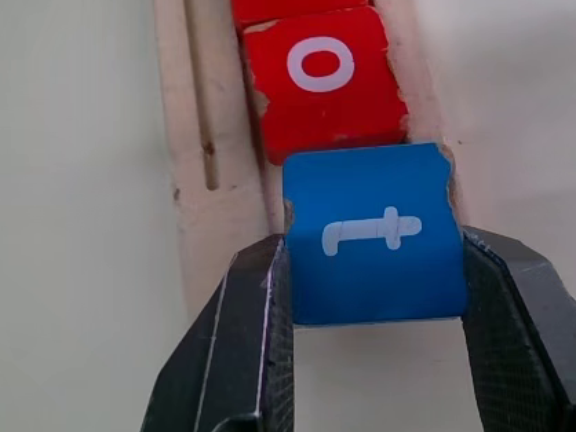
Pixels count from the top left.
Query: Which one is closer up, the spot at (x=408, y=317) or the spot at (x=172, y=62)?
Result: The spot at (x=408, y=317).
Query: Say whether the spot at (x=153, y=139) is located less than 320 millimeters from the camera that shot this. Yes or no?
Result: Yes.
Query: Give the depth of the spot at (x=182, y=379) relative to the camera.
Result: About 64 millimeters.
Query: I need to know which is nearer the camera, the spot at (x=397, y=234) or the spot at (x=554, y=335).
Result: The spot at (x=554, y=335).
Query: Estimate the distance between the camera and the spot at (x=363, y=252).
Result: About 93 millimeters.
